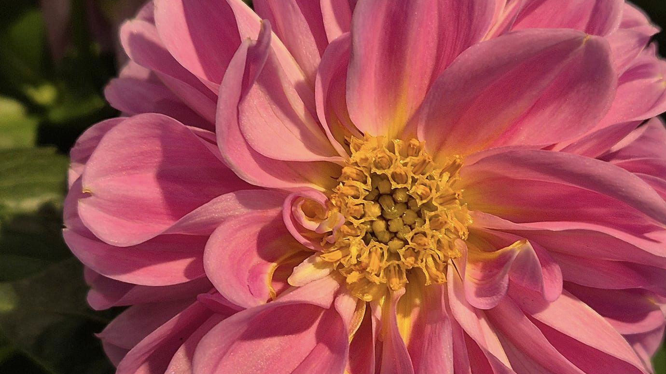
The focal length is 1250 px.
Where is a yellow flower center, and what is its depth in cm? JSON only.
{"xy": [395, 216], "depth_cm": 20.4}
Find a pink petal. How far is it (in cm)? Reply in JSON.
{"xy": [565, 193], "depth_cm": 19.0}
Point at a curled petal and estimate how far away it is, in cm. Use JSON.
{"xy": [274, 364], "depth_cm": 18.7}
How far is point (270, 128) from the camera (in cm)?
18.8
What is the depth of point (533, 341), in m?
0.19
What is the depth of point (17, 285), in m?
0.21
